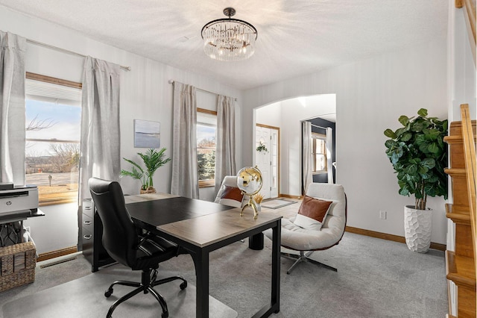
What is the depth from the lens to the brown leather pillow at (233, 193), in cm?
379.7
